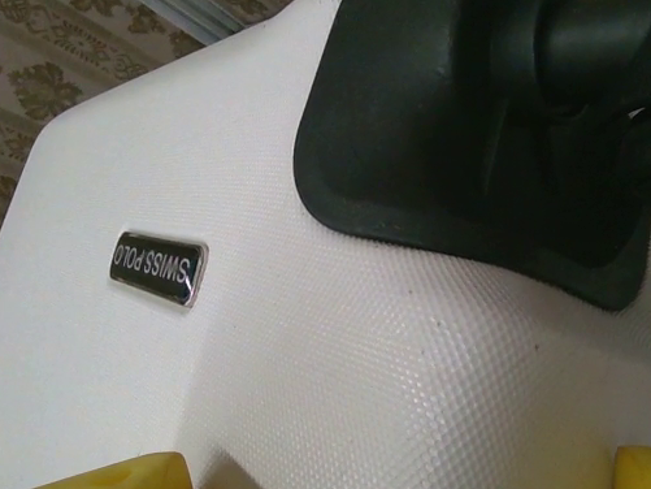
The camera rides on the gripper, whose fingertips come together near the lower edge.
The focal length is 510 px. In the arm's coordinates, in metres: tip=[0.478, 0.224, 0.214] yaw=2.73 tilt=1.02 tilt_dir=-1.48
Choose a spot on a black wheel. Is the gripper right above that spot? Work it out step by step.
Black wheel: at (493, 113)
Where the gripper would land: (398, 474)
Offset right in the picture ≈ 0.036 m
Offset up in the picture ≈ 0.051 m
Picture right, in the arm's axes = (cos(yaw), sin(yaw)) = (cos(2.73), sin(2.73)) = (-0.916, 0.400)
Picture up, in the arm's axes = (-sin(yaw), cos(yaw)) = (-0.400, -0.916)
Move = offset right · picture right + offset up · picture up = 0.036 · (-0.916, 0.400) + 0.051 · (-0.400, -0.916) = (-0.053, -0.032) m
New position = tip + move = (0.478, 0.224) + (-0.053, -0.032) = (0.425, 0.192) m
Length of the move = √((-0.053)² + (-0.032)²) = 0.062 m
Lined up (within 0.02 m)? 0.062 ≥ 0.02, so no
